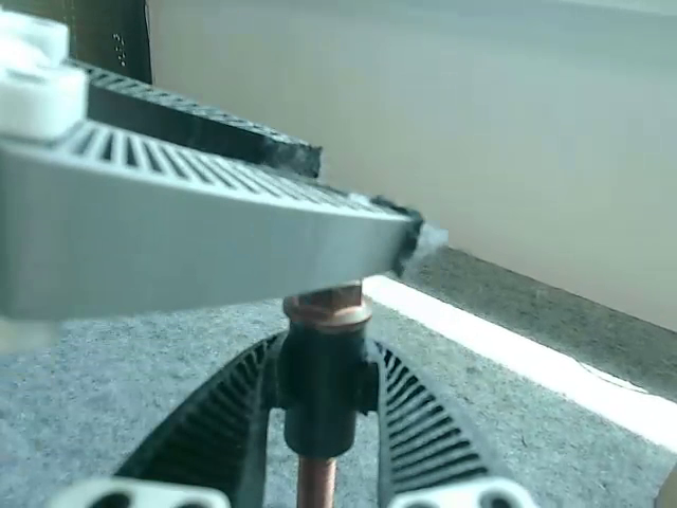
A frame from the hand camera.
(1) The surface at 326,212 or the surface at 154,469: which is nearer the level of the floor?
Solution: The one that's lower is the surface at 154,469.
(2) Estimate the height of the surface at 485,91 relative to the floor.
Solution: Relative to the floor, the height of the surface at 485,91 is 16.4 cm.
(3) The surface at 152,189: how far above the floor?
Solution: Measured up from the floor, the surface at 152,189 is at 20.0 cm.
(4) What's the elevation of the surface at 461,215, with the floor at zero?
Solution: Measured up from the floor, the surface at 461,215 is at 3.8 cm.
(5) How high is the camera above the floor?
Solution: The camera is 22.4 cm above the floor.
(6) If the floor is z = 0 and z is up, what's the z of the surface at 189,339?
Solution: Measured up from the floor, the surface at 189,339 is at 0.0 cm.
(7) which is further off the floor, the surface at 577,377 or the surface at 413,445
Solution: The one that's higher is the surface at 413,445.
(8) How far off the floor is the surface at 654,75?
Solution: Measured up from the floor, the surface at 654,75 is at 20.1 cm.
